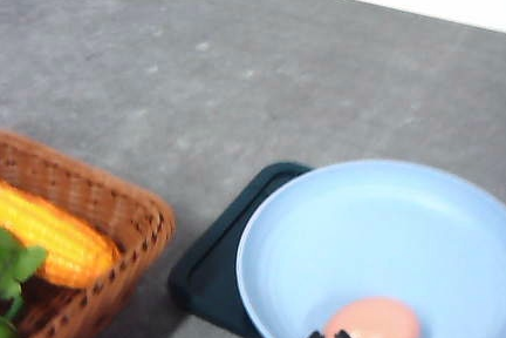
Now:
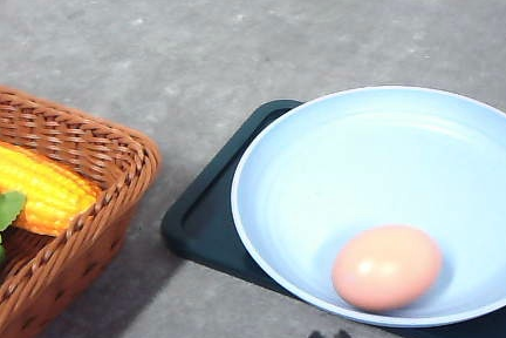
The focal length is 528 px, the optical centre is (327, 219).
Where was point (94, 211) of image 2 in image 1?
[113, 274]
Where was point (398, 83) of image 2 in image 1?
[395, 152]
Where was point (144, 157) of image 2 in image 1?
[160, 223]
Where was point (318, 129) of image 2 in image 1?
[319, 196]
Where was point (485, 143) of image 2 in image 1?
[471, 221]
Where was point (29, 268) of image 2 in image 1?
[52, 325]
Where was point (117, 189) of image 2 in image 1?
[135, 254]
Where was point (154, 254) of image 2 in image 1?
[159, 306]
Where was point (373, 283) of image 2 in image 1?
out of view
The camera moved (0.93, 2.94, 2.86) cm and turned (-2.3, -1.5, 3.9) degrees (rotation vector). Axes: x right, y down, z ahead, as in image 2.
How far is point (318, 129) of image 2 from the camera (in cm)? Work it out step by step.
Same point in image 1: (319, 196)
Lens distortion: small
With the camera's turn undone = (319, 196) rotated by (2.3, 1.5, -3.9) degrees = (331, 175)
Parallax in y = 175 − 129 = 46 px
Pixels from centre = 175 − 219 = -44 px
Depth = (focal length × move down − pixels from centre × move ahead) ÷ parallax = (528 × 2.94 − (-44) × 2.86) ÷ 46 = (1552.32 − (-125.84)) ÷ 46 = 1678.16 ÷ 46 = 36.5 cm
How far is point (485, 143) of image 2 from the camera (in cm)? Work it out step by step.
Same point in image 1: (471, 221)
Lens distortion: small
With the camera's turn undone = (471, 221) rotated by (2.3, 1.5, -3.9) degrees = (485, 189)
Parallax in y = 189 − 143 = 46 px
Pixels from centre = 189 − 219 = -30 px
Depth = (focal length × move down − pixels from centre × move ahead) ÷ parallax = (528 × 2.94 − (-30) × 2.86) ÷ 46 = (1552.32 − (-85.8)) ÷ 46 = 1638.12 ÷ 46 = 35.6 cm
